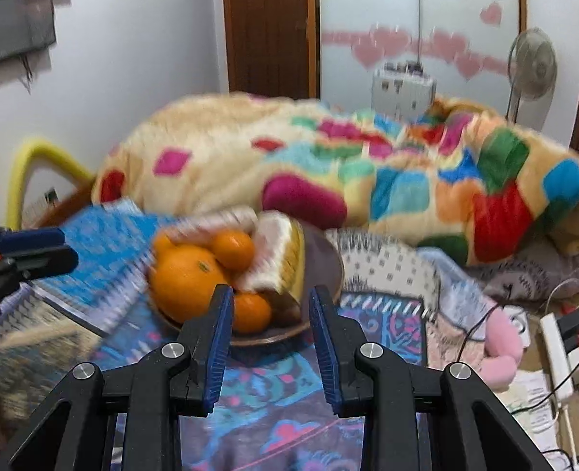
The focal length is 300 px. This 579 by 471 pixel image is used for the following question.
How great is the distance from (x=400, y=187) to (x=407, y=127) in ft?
1.774

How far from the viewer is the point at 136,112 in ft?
5.283

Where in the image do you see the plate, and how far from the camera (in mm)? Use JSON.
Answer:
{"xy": [326, 257], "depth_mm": 306}

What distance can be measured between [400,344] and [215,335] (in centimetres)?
19.8

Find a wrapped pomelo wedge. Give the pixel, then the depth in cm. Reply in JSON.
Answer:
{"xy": [282, 250], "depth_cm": 24.4}

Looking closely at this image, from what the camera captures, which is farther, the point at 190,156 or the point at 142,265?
the point at 190,156

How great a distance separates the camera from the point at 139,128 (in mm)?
759

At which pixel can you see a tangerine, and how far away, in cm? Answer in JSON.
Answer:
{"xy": [251, 311], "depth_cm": 22.2}

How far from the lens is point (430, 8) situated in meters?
1.365

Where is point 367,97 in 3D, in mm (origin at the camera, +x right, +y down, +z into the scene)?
(554, -942, 1860)

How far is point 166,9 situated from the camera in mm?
1564

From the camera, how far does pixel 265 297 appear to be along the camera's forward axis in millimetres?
230

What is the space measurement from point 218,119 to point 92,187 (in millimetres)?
427

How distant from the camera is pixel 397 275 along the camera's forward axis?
0.980ft

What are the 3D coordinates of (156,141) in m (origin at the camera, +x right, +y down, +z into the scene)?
(-0.352, -0.250, 0.714)

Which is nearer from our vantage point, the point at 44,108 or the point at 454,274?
the point at 454,274

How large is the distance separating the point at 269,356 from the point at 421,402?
0.582ft

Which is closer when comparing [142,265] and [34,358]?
[34,358]

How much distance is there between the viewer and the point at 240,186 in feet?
1.807

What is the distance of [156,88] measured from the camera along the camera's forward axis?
1.743 metres
